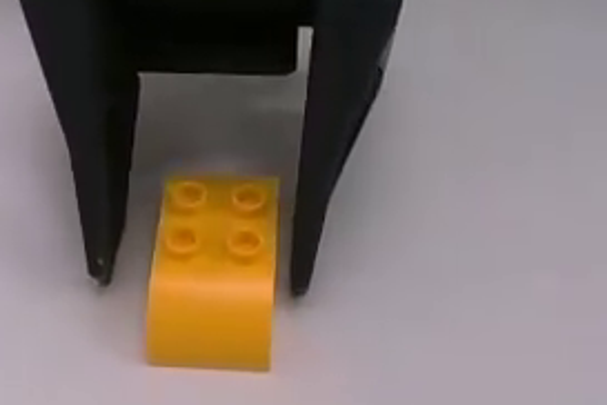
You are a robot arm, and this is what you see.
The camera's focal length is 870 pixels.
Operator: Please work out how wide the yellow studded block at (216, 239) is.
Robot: Approx. 3.0 cm
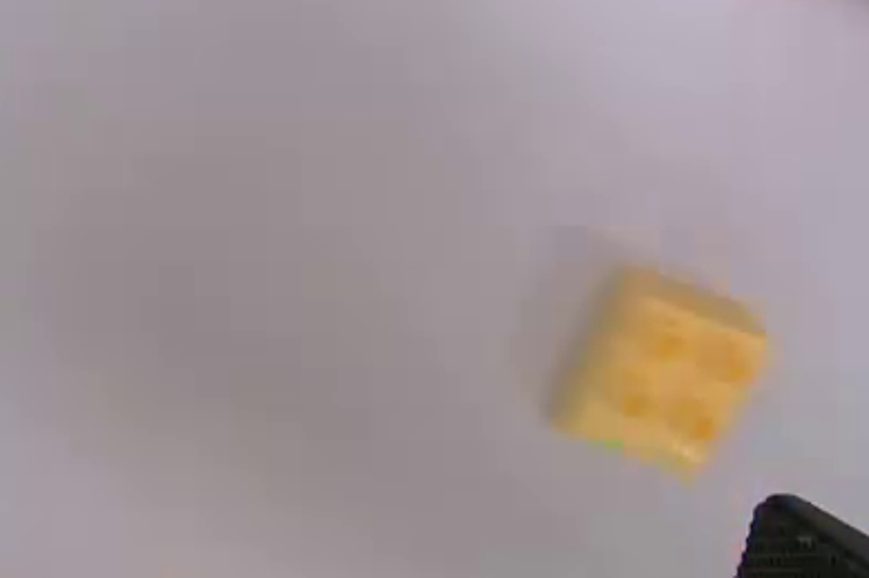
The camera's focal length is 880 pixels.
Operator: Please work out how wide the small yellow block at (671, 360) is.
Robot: Approx. 3.6 cm
